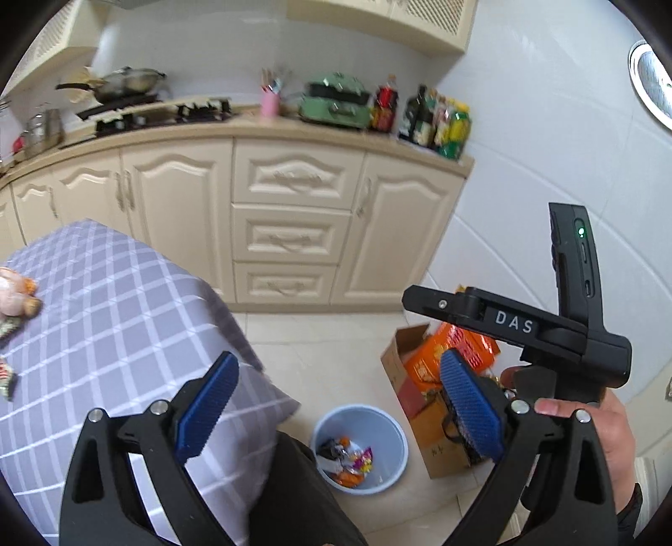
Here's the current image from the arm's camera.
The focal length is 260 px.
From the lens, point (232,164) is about 67.7 cm away.
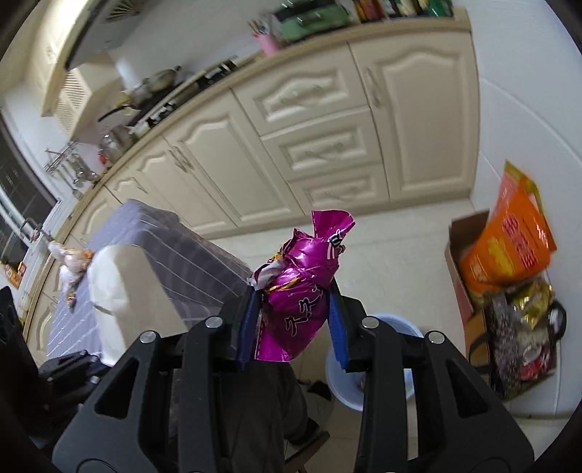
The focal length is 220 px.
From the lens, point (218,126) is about 76.0 cm away.
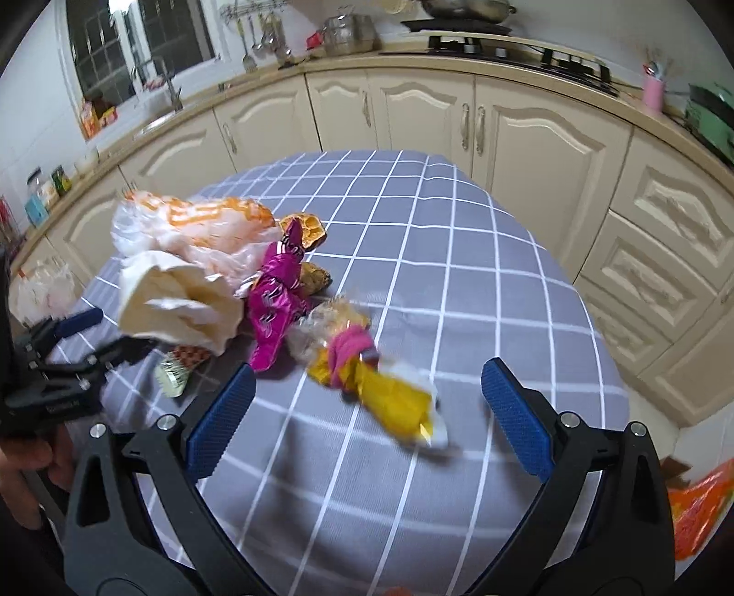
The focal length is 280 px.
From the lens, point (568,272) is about 67.8 cm away.
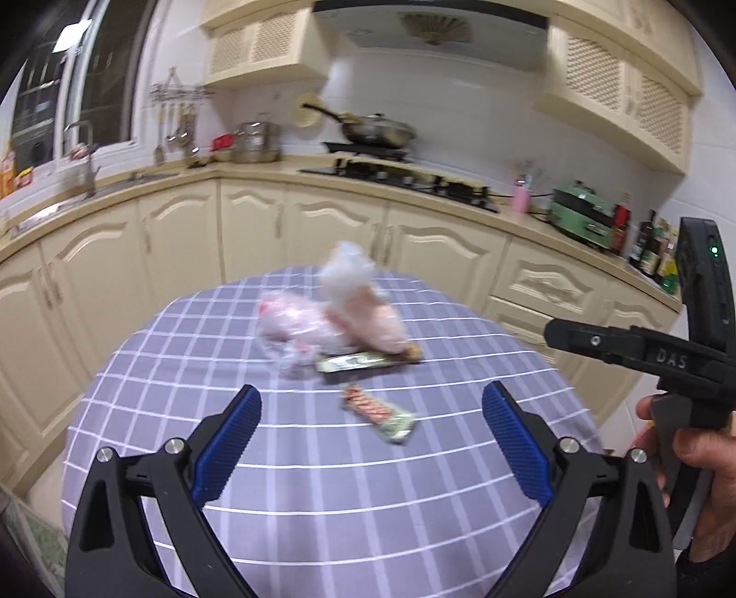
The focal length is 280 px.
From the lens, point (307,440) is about 20.7 cm away.
